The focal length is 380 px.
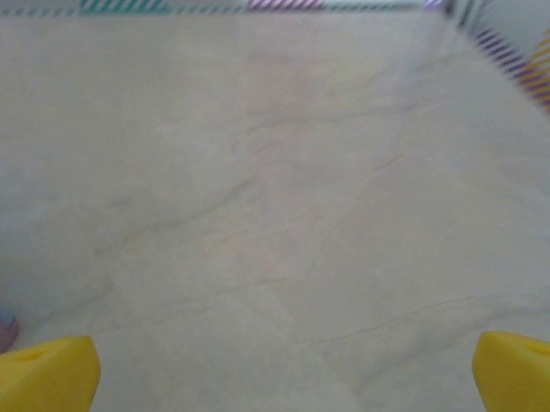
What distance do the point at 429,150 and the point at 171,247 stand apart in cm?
17.9

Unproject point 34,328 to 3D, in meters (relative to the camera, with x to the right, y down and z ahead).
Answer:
(-0.104, 0.053, 0.161)

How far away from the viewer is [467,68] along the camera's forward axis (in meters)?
0.333

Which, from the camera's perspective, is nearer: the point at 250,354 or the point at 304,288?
the point at 250,354

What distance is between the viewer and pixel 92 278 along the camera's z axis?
17.8 cm

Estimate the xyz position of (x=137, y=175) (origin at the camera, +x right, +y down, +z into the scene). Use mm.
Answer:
(-82, -18, 225)

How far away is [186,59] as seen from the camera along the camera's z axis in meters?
0.319

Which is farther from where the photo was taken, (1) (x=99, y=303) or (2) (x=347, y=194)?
(2) (x=347, y=194)

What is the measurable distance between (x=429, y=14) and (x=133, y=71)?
318mm

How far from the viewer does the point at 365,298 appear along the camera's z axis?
0.177 meters

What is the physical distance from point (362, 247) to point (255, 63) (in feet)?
0.648

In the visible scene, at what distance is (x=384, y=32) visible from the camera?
37.2 cm

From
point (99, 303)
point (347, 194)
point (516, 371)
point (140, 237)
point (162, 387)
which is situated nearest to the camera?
point (516, 371)

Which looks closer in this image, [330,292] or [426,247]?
[330,292]

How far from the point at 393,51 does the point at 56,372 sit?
1.177ft

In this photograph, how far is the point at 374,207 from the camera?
0.216 m

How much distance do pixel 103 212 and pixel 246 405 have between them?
0.126 meters

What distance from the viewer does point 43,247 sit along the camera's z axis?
18.9 cm

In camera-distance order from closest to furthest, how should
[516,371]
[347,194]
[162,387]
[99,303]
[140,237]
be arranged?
[516,371] → [162,387] → [99,303] → [140,237] → [347,194]

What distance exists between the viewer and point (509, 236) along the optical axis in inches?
8.12

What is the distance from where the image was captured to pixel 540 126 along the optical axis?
27.8 centimetres

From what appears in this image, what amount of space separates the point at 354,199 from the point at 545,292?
10.7 cm

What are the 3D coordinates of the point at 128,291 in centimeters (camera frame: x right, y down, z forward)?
(-6.8, 4.0, 17.5)
